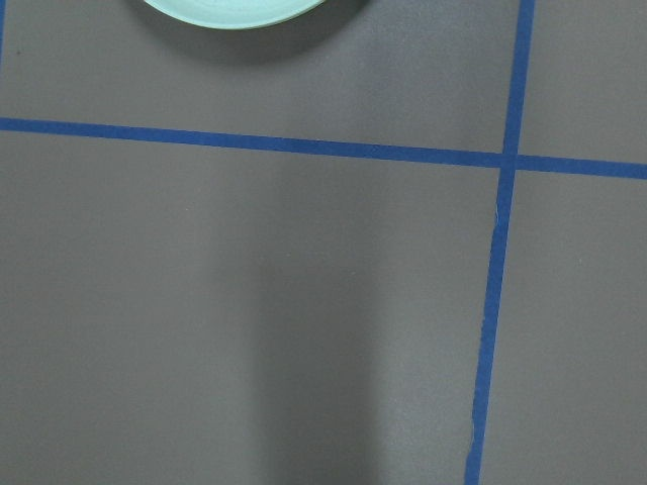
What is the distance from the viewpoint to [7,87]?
37.4 cm

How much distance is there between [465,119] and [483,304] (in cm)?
13.0

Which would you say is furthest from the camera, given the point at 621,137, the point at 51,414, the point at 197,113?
the point at 51,414

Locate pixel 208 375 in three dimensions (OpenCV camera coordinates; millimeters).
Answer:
(-88, 103, 357)

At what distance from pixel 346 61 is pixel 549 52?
138mm

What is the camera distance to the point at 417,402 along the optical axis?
336 millimetres

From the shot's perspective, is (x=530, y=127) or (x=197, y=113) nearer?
(x=530, y=127)

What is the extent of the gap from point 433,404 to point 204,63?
0.302 meters

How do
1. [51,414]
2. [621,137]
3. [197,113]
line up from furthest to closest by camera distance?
[51,414] > [197,113] > [621,137]

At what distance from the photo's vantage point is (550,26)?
315 millimetres

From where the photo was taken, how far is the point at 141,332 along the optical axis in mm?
364

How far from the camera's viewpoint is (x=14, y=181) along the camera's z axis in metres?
0.375

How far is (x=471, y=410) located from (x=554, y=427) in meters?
0.057

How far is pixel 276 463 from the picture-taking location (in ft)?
1.155

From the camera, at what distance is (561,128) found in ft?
1.036

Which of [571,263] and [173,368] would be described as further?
[173,368]

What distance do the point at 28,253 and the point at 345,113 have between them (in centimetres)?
27.6

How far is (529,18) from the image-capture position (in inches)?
12.47

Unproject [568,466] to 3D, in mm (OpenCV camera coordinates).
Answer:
(170, 157, 323)

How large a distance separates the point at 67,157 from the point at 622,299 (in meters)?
0.422

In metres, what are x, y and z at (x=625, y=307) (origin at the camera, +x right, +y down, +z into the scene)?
(0.204, 0.045, 0.314)

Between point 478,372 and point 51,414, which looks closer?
point 478,372

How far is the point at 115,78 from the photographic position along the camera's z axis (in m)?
0.360
